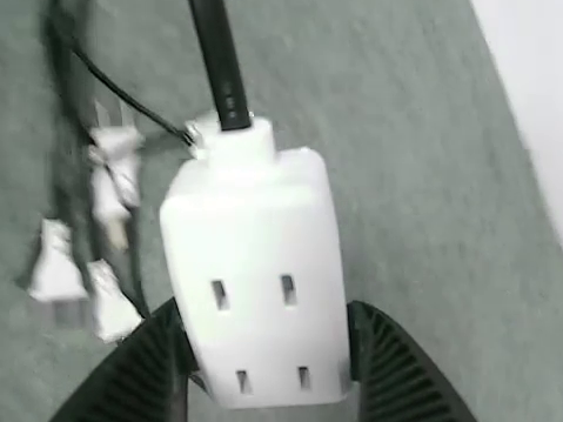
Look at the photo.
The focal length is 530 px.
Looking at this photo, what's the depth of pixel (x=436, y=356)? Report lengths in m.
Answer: 0.377 metres.
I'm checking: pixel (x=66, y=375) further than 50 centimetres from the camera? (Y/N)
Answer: N.
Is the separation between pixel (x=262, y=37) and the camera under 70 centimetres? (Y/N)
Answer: Y.
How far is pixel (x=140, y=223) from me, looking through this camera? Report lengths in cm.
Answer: 30.4 centimetres.
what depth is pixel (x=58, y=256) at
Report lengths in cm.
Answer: 28.7 centimetres.
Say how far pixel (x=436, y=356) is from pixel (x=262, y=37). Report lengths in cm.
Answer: 25.2 centimetres.
